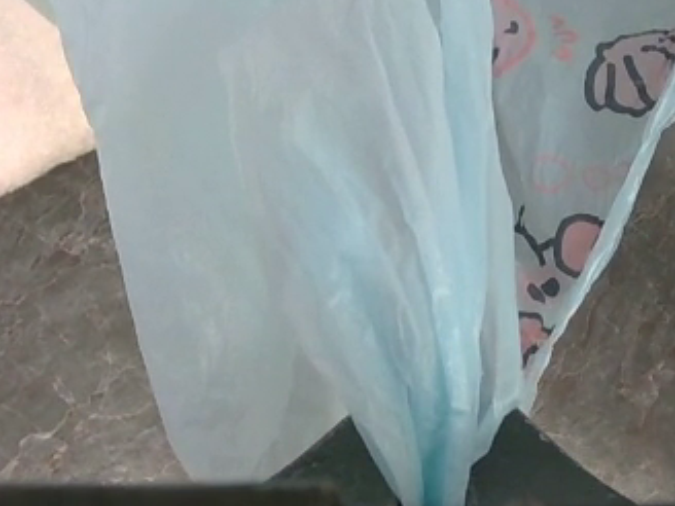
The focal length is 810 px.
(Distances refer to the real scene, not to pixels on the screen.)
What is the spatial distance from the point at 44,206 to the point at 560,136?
0.688ft

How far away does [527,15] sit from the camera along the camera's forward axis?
27.4 centimetres

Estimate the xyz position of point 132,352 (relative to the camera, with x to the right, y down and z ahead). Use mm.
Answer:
(-81, 40, 340)

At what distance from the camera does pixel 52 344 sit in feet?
1.104

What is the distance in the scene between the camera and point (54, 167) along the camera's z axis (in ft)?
1.125

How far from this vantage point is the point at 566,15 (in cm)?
27.0

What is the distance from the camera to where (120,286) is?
34.1 centimetres

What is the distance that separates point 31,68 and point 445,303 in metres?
0.255

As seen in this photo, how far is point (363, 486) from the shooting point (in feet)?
0.270

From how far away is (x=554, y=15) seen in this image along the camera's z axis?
27.2 centimetres

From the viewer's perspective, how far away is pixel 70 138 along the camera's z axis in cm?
31.6

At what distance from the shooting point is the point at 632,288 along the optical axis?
1.208ft

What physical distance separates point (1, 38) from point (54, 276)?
3.67 inches

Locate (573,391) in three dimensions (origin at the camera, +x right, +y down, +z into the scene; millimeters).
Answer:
(108, 64, 360)

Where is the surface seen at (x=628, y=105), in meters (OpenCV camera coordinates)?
(0.091, -0.046, 0.242)
